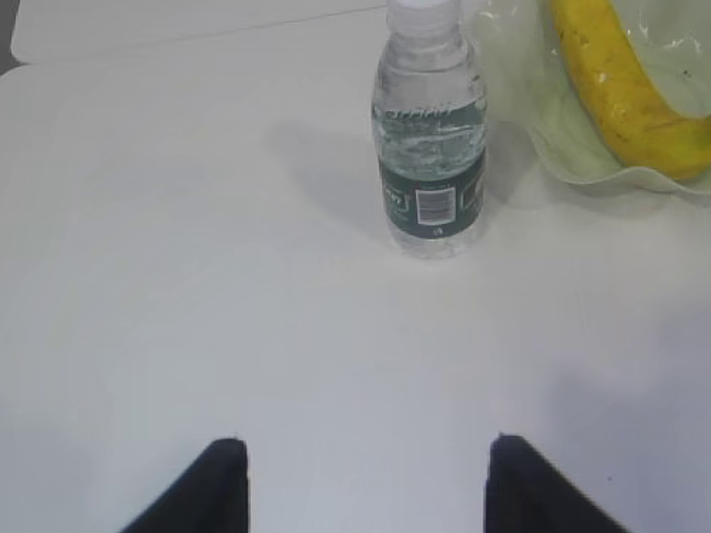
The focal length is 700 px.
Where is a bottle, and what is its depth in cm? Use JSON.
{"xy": [429, 90], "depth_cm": 32.2}
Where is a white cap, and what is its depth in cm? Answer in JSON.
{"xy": [419, 9], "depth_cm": 28.6}
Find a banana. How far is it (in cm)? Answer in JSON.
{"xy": [644, 133], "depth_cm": 40.3}
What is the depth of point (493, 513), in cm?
11.3
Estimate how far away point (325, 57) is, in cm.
52.5
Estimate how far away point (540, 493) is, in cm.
9.6
